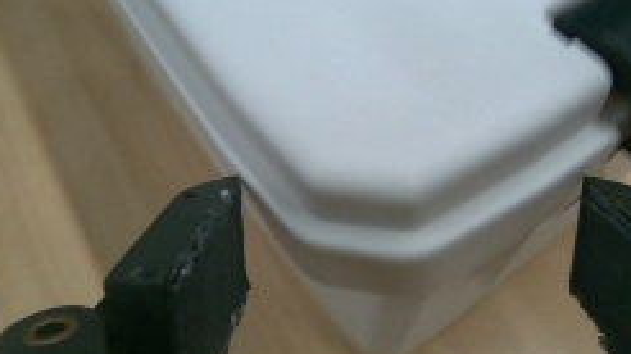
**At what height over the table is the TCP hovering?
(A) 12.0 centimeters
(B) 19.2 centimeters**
(A) 12.0 centimeters

